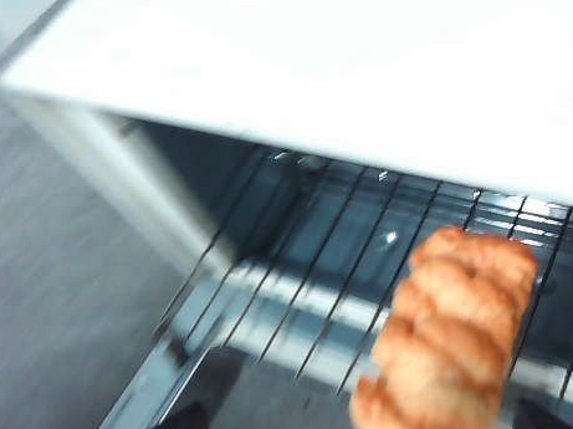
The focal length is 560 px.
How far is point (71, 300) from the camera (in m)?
0.42
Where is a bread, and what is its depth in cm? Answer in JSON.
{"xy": [449, 342], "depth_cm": 21.4}
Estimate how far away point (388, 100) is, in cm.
16.6
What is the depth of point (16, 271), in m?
0.45
